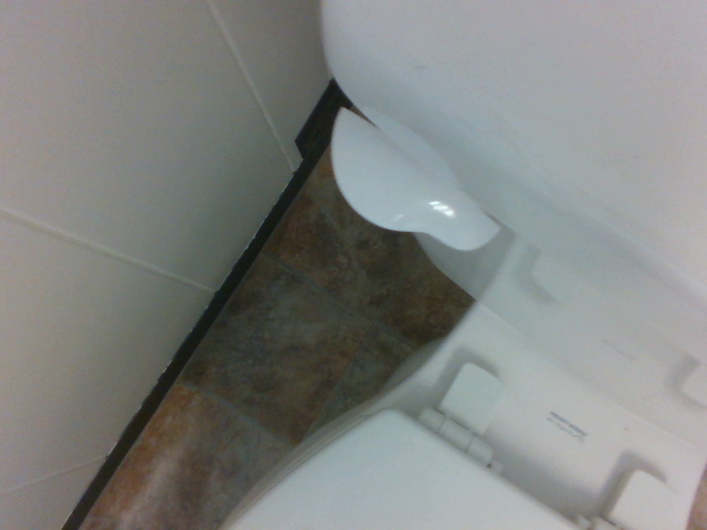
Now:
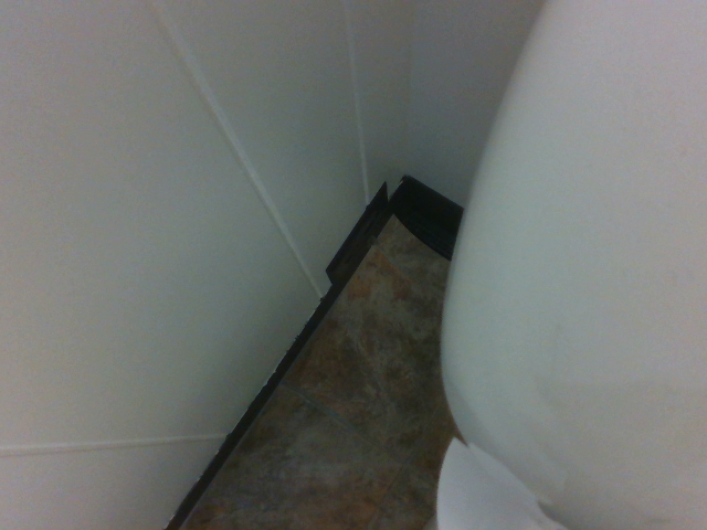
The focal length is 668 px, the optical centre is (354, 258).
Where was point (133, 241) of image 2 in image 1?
[121, 53]
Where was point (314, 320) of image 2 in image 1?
[289, 195]
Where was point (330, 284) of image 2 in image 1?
[301, 158]
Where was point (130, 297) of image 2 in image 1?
[122, 110]
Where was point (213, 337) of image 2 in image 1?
[195, 178]
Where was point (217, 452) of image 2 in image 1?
[206, 307]
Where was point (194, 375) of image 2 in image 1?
[181, 213]
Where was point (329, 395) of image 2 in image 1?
[306, 265]
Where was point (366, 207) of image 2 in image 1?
[331, 83]
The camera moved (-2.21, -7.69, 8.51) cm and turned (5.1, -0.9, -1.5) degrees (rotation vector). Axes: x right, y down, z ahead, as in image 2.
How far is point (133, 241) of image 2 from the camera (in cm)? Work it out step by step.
In image 1: (121, 53)
Lens distortion: small
Corrected for the turn = (121, 53) rotated by (-5.1, 0.9, 1.5) degrees = (142, 112)
Shift in y = 112 - 241 = -129 px
Pixels from centre = 112 - 258 = -146 px
Depth = (focal length * move down - pixels from centre * move ahead) / shift = (668 * (-7.69) - (-146) * 8.51) / (-129) = (-5136.92 - (-1242.46)) / (-129) = -3894.46 / (-129) = 30.2 cm
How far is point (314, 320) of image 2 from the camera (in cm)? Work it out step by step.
In image 1: (289, 195)
Lens distortion: small
Corrected for the turn = (289, 195) rotated by (-5.1, 0.9, 1.5) degrees = (301, 253)
Shift in y = 253 - 320 = -67 px
Pixels from centre = 253 - 258 = -5 px
Depth = (focal length * move down - pixels from centre * move ahead) / shift = (668 * (-7.69) - (-5) * 8.51) / (-67) = (-5136.92 - (-42.55)) / (-67) = -5094.37 / (-67) = 76.0 cm
